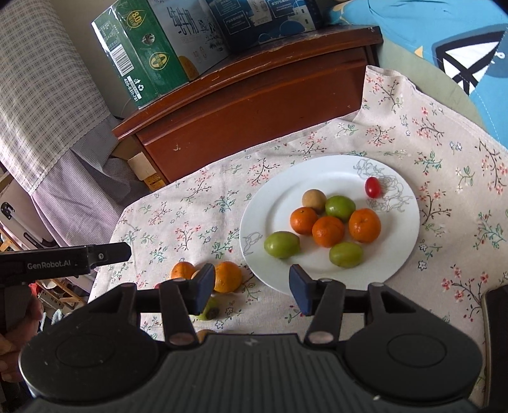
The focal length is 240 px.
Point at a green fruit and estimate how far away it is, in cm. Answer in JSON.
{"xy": [283, 244], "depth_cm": 22.9}
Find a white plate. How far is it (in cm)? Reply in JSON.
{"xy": [337, 174], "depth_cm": 29.5}
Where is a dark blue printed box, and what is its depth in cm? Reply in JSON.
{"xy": [247, 23], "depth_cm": 43.8}
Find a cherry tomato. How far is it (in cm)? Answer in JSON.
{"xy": [373, 187], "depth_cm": 24.1}
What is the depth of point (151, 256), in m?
0.342
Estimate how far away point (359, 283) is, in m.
0.183
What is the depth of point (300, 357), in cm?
4.9
